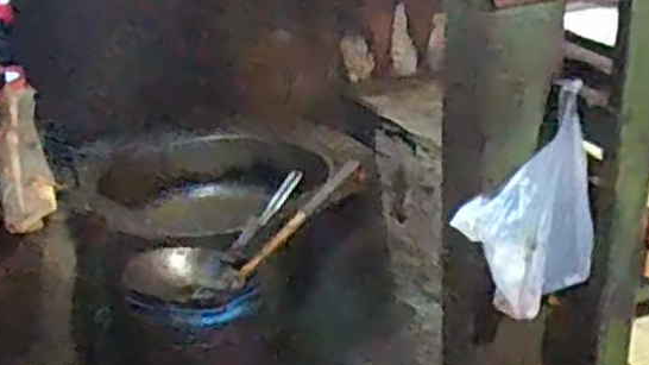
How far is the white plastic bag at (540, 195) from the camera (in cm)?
145.2
